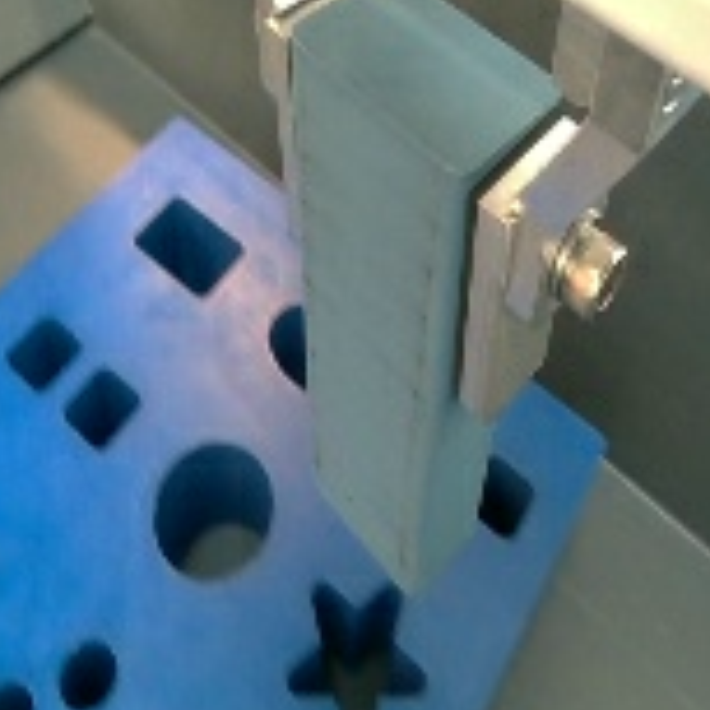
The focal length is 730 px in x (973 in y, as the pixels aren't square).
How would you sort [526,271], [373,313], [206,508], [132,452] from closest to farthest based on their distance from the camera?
[526,271], [373,313], [132,452], [206,508]

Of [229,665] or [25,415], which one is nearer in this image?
[229,665]

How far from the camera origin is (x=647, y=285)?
11.88 inches

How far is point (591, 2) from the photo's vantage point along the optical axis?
8.3 cm

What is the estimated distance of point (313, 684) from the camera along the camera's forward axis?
0.25 m

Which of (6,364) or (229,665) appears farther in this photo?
(6,364)

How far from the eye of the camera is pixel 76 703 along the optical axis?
241 mm

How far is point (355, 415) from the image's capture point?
0.535ft

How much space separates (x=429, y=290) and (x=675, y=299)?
0.21 meters

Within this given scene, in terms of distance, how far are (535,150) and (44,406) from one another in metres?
0.22

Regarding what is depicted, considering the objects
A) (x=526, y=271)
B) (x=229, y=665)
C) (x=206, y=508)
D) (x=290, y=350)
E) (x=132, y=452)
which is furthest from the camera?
(x=290, y=350)

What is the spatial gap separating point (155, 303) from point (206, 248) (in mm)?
44

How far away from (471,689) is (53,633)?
139mm

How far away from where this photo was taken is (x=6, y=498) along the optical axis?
259 mm

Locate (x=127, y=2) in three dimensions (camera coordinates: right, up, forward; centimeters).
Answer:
(-13.5, 15.7, 44.6)

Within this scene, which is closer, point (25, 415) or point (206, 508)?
point (25, 415)

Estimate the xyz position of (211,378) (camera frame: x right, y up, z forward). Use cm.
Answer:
(-5.6, -0.7, 28.7)

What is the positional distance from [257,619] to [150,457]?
0.06 m

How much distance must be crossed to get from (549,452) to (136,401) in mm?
162

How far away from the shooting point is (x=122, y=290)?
0.31 meters

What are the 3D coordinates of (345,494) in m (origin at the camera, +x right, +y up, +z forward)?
(-0.002, -0.027, 0.184)

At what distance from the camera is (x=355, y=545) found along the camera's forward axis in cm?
25.7

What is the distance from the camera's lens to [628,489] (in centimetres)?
33.0
